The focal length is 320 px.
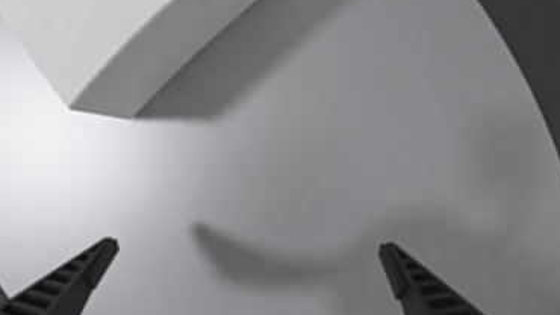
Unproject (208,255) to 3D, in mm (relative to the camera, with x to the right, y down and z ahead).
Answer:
(-34, 46, 143)

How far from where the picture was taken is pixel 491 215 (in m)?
0.157

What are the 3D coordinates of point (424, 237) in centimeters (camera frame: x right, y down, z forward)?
(7.6, 4.1, 15.3)

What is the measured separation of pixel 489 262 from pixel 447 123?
0.298 ft

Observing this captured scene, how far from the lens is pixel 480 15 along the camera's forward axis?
150 millimetres

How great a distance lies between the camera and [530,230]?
0.528ft

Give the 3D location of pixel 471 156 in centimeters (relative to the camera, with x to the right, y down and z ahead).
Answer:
(10.4, 0.0, 15.3)

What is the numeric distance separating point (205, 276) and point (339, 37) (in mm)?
131

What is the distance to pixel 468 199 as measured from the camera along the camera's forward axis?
0.506 feet

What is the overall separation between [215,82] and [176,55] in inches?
0.95

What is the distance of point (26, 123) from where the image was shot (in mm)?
131

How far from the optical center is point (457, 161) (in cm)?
15.2

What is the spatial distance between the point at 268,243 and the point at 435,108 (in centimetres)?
10.7

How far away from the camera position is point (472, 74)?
0.151 metres

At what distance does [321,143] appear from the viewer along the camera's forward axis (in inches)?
5.72

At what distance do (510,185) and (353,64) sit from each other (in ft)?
0.396

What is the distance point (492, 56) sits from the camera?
15.2 centimetres
